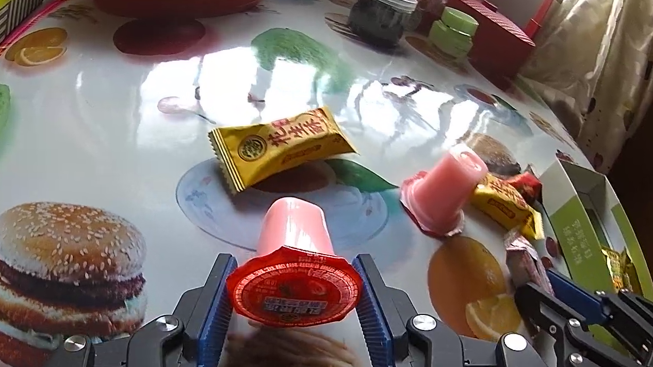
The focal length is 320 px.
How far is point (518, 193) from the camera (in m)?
0.18
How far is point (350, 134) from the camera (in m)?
0.20
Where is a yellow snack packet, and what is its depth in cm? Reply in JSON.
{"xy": [281, 148], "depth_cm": 15.6}
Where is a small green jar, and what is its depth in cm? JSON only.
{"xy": [454, 32], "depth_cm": 33.7}
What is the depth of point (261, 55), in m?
0.24
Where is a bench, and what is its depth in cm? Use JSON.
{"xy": [113, 104], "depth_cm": 17.3}
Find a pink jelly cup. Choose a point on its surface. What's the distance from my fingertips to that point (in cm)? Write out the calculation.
Where the fingertips would meet: pixel (290, 264), depth ≈ 13.1 cm
Pink jelly cup: pixel (294, 249), depth ≈ 9.3 cm
Ahead = object depth − fingertip depth = 9.3 − 13.1 = -3.8 cm
Right of the fingertips ≈ 0.1 cm
Down from the fingertips ≈ -1.5 cm
Straight-line distance = √(ahead² + right² + down²) = √((-3.8)² + 0.1² + (-1.5)²) = 4.1 cm
